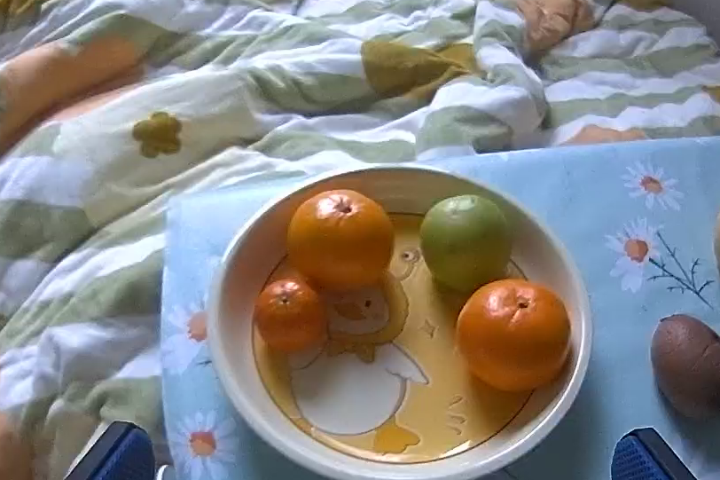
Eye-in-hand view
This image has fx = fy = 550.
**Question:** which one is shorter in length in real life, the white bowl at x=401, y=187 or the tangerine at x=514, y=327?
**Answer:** the tangerine

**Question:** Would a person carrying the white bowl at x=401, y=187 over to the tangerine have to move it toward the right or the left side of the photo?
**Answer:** right

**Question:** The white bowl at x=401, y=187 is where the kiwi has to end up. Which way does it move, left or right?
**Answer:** left

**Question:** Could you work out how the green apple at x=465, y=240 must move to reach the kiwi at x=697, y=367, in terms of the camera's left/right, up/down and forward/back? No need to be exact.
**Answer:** right 12 centimetres, down 7 centimetres and back 3 centimetres

